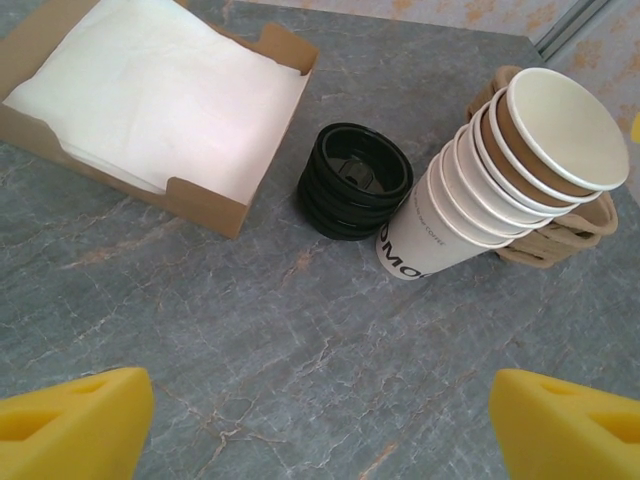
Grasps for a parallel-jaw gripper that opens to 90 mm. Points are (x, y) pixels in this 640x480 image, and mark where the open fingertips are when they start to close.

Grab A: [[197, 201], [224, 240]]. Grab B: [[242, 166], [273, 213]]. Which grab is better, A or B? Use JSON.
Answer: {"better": "B", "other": "finger_hits_object"}

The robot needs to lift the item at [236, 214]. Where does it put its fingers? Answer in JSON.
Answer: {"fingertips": [[238, 184], [264, 220]]}

